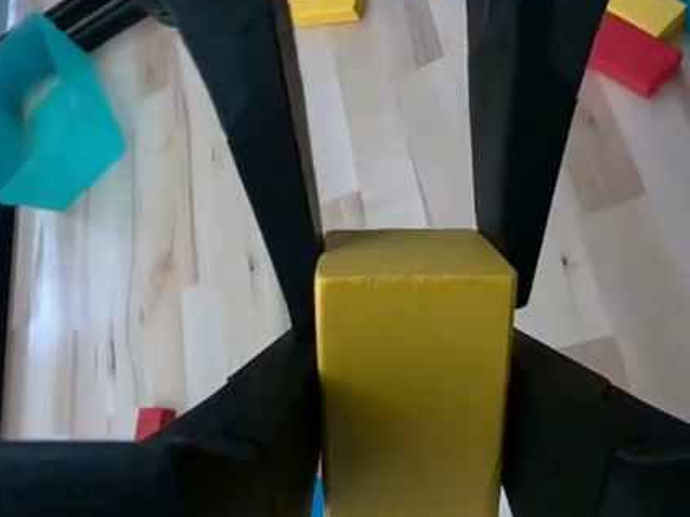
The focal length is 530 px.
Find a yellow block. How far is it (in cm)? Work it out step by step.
Location: (414, 285)
Opposite edges: (322, 383), (505, 383)
Span in the image = 505 - 322 = 183 px
Physical span ≈ 2.8 cm
Depth = focal length * physical span / span in the image = 530 * 2.8 / 183 = 8.1 cm
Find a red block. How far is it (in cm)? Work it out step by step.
Location: (635, 59)
Opposite edges: (620, 83), (645, 34)
Span in the image = sqrt((645 - 620)^2 + (83 - 34)^2) = 55 px
Physical span ≈ 3.4 cm
Depth = focal length * physical span / span in the image = 530 * 3.4 / 55 = 32.8 cm
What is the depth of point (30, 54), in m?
0.58
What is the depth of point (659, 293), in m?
0.29
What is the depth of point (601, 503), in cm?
6.1
